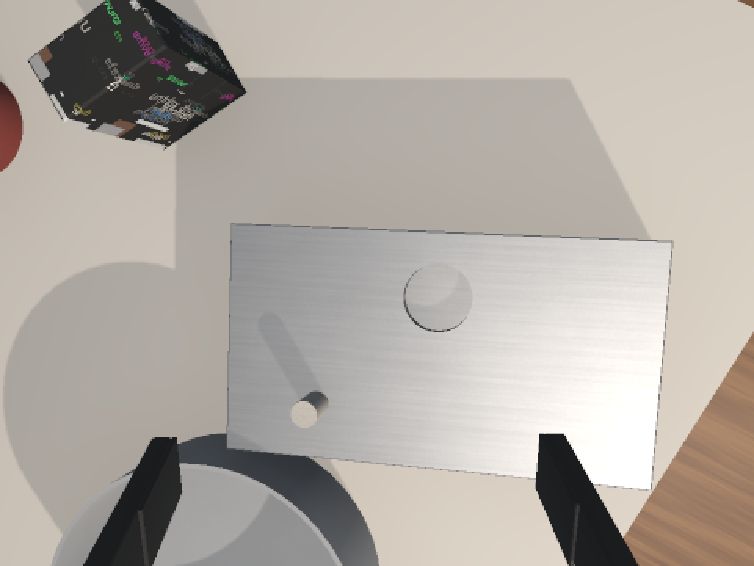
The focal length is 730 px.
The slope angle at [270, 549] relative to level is 0°.
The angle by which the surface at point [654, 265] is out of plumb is 90°.
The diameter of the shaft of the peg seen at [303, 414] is 1 cm.
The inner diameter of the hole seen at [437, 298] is 2 cm.
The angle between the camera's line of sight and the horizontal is 80°.
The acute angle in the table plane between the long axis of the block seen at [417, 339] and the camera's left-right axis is 3°.
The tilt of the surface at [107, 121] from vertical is 0°.
